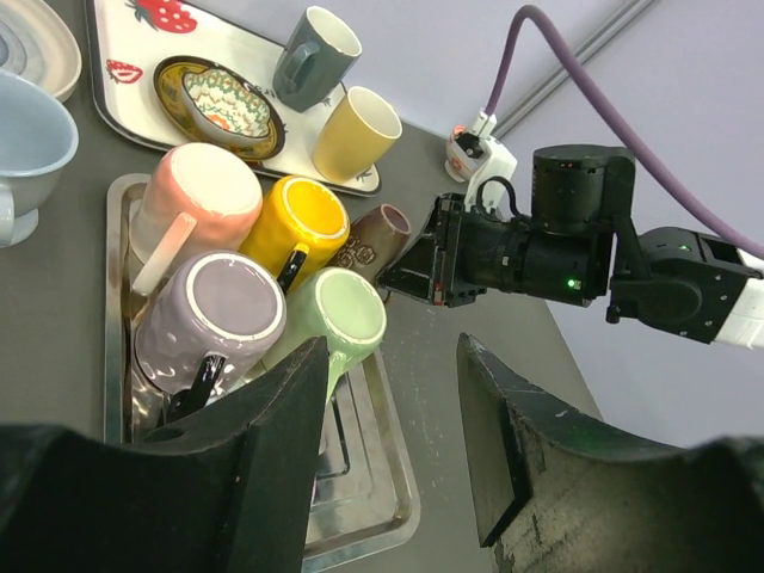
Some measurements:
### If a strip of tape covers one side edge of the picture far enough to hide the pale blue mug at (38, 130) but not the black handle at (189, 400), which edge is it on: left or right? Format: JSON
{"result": "left"}

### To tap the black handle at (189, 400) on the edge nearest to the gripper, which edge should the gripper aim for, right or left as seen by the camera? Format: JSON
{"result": "right"}

